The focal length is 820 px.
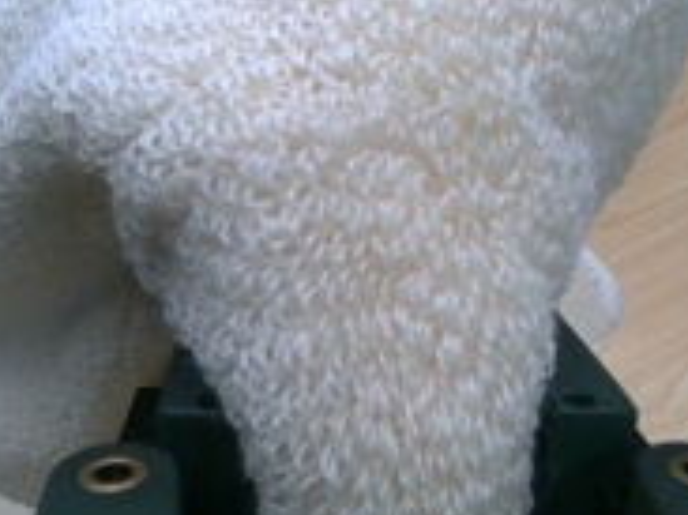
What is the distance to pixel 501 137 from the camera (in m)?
0.082

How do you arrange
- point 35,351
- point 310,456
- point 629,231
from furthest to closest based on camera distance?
point 629,231, point 35,351, point 310,456

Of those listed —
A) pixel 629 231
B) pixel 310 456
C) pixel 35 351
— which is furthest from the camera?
pixel 629 231

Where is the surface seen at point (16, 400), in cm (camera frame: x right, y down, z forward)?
(-5.8, 2.5, 14.0)

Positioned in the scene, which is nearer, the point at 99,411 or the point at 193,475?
the point at 193,475

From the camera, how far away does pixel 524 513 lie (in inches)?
3.04

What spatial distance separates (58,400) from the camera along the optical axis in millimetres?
134

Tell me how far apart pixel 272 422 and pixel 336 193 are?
0.022 meters

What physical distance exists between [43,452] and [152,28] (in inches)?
3.65

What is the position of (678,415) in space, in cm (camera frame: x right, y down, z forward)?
(16.0, 7.6, 40.2)

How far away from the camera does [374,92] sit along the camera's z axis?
0.259 feet

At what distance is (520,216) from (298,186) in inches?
0.88

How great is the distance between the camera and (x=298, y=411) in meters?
0.074

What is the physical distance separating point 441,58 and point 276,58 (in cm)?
1.6

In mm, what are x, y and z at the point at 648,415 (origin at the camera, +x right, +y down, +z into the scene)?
(145, 76, 401)

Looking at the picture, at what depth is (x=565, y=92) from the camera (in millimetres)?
86

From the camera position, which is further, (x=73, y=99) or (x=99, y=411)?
(x=99, y=411)

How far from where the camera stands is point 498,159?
0.081 meters

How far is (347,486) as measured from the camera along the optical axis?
2.86 inches

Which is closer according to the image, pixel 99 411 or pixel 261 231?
pixel 261 231

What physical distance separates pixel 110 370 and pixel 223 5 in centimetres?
6.4

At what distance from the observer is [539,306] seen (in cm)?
8.2

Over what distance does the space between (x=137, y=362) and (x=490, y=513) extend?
0.209 feet
